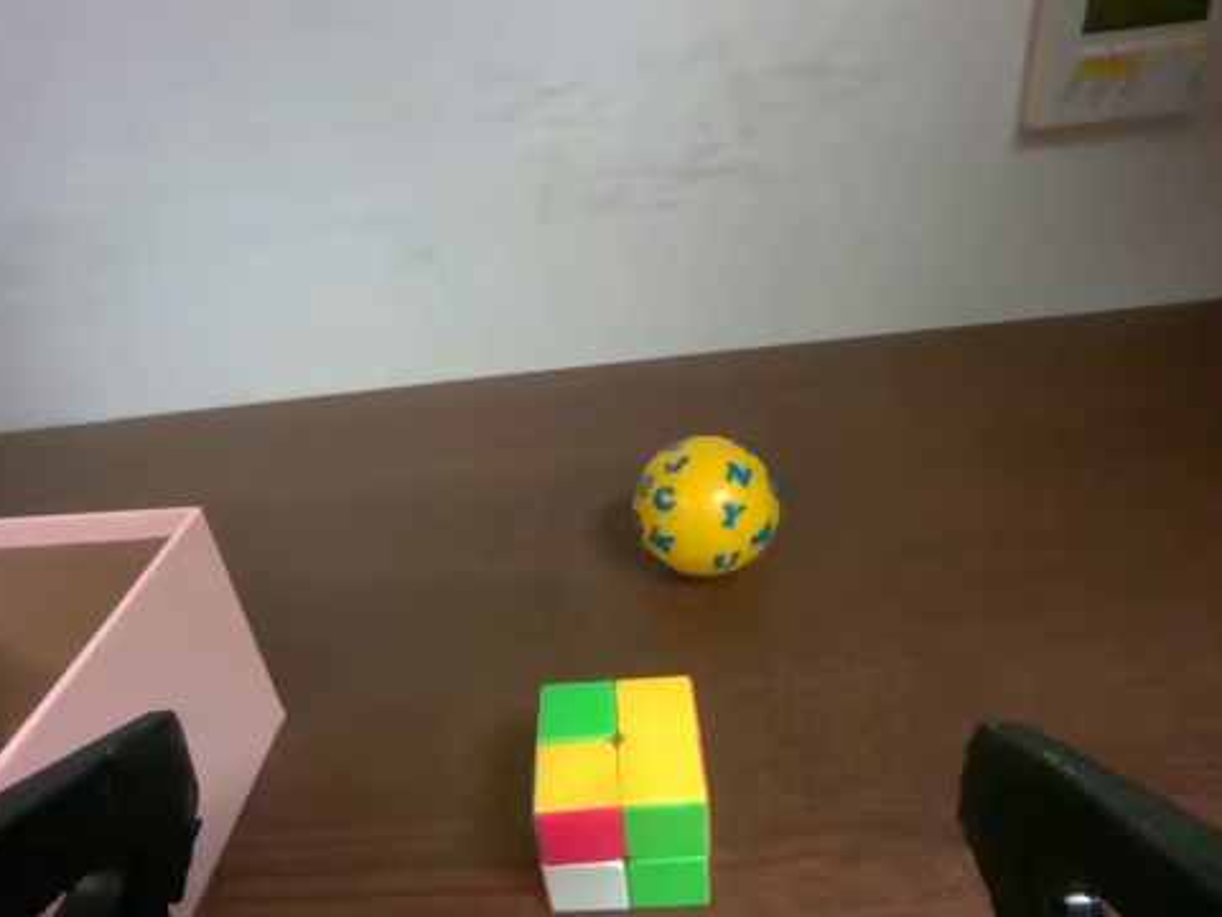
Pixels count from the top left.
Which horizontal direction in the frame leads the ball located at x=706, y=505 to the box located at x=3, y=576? Left.
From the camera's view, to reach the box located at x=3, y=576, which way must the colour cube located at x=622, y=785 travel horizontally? Left.
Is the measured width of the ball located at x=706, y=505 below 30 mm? Nope.
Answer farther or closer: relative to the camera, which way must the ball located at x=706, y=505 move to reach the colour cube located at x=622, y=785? Closer.
